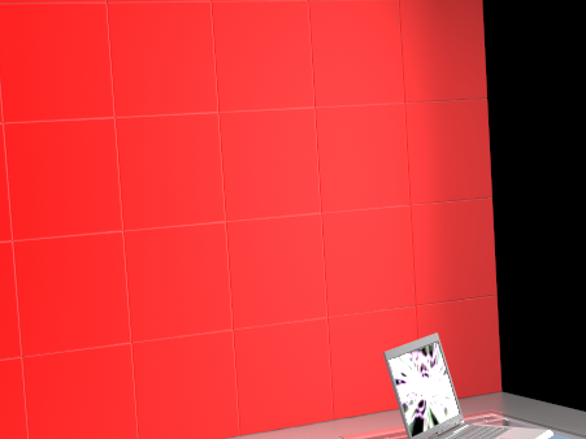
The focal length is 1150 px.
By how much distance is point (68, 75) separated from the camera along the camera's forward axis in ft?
16.1

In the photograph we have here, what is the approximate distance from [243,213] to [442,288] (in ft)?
3.83

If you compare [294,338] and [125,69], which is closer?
[125,69]

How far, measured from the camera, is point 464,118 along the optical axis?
5887 millimetres

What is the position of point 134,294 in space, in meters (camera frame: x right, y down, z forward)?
(-0.70, 0.33, 5.07)

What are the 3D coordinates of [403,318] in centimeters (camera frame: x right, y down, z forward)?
(54, 49, 574)

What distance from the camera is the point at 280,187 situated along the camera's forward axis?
5404 millimetres

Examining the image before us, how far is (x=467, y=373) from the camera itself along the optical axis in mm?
5924

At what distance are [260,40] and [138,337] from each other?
1472 millimetres

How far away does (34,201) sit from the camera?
4.85 metres

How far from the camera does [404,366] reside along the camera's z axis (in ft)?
10.7

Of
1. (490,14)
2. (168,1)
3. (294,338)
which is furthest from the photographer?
(490,14)

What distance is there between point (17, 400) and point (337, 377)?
157 cm

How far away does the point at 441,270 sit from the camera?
19.2ft

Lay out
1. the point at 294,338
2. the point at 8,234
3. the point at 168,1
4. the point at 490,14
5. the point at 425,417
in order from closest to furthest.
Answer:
the point at 425,417 < the point at 8,234 < the point at 168,1 < the point at 294,338 < the point at 490,14

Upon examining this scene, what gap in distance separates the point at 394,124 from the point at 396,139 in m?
0.08

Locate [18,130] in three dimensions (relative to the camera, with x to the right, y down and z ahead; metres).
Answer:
(-1.16, -0.38, 4.81)

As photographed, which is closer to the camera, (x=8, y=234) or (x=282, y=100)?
(x=8, y=234)

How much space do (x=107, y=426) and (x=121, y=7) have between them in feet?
6.06

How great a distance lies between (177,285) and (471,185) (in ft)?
5.46

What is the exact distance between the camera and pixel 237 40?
17.3ft

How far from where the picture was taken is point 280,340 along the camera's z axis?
5.42 metres

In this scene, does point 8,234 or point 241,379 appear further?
point 241,379
